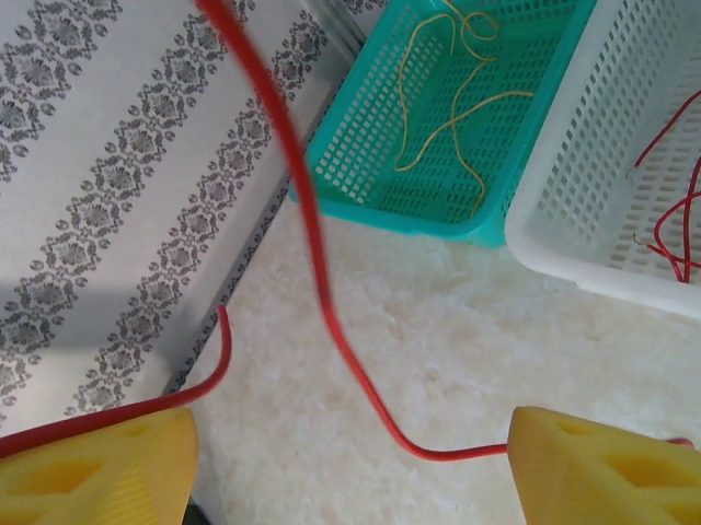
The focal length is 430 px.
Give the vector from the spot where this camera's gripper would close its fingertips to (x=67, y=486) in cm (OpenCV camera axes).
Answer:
(-4.8, 0.1, -2.2)

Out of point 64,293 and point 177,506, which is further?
point 64,293

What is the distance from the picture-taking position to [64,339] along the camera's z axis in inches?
23.21

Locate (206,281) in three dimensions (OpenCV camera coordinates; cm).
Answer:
(-23.9, 2.4, 71.4)

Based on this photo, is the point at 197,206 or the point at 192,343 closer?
the point at 197,206

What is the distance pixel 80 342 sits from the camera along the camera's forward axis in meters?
0.61

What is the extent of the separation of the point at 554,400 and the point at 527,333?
0.198 ft

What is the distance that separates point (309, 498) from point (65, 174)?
49.1 cm

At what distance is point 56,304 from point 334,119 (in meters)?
0.44

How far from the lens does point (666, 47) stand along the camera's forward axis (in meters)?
0.38

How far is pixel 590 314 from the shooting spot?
1.147 feet

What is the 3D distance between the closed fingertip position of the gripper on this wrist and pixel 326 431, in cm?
39.0

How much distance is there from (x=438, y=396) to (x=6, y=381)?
21.85 inches

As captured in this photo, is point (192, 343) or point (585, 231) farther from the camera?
point (192, 343)

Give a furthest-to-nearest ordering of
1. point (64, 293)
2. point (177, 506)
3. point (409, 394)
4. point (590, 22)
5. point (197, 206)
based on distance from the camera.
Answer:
point (197, 206)
point (64, 293)
point (409, 394)
point (590, 22)
point (177, 506)

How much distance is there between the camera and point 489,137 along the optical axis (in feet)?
1.58

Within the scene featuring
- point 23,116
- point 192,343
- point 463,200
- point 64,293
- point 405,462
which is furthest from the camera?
point 192,343

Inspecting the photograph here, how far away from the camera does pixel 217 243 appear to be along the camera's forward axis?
71.1 cm

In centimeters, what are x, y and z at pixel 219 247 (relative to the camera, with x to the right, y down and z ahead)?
(-21.8, -3.2, 71.6)

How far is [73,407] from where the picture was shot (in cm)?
61.9

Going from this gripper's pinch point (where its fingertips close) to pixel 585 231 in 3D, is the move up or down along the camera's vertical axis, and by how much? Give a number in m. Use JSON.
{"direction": "up", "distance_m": 0.065}

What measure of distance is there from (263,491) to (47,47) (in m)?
0.57

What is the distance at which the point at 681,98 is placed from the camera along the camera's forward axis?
1.208 feet

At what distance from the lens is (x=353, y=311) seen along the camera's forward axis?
1.660ft

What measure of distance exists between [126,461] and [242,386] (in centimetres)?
52.5

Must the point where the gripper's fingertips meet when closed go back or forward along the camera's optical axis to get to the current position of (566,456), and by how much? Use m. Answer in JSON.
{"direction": "back", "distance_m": 0.022}

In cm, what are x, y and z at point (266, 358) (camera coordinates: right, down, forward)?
(-10.9, 11.9, 56.0)
